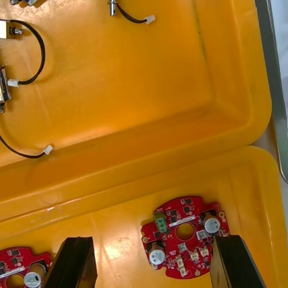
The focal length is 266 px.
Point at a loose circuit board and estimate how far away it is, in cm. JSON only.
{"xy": [182, 237], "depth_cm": 28.1}
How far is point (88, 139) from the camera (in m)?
0.247
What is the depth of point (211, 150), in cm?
19.5
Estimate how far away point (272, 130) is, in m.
0.248
